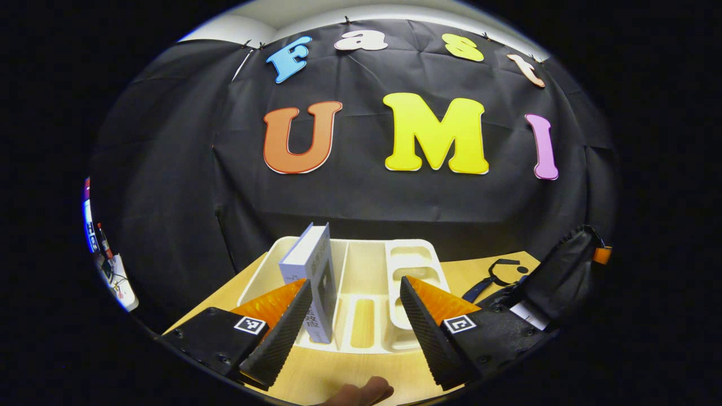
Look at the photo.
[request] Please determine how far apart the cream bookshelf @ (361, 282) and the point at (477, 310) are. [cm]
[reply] 35.6 cm
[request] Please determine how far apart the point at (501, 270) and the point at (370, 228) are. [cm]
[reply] 49.2 cm
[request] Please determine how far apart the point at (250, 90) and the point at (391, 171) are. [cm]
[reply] 71.8 cm
